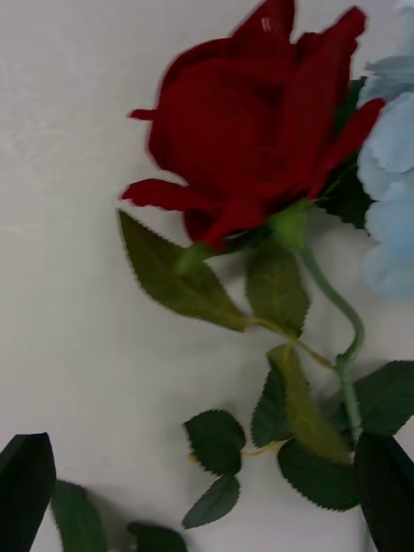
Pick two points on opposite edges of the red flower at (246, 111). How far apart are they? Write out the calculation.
Real size ~ 5.8 cm
Edges: (203, 43), (301, 197)
Size in pixels = sqrt((301 - 203)**2 + (197 - 43)**2) = 183 px
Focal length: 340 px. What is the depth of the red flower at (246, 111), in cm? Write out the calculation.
Depth = focal length * real size / size in pixels = 340 * 5.8 / 183 = 10.8 cm
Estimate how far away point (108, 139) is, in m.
0.161
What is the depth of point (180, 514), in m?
0.202
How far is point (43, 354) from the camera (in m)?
0.182
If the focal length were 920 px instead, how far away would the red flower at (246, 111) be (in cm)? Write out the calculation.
Depth = focal length * real size / size in pixels = 920 * 5.8 / 183 = 29.2 cm
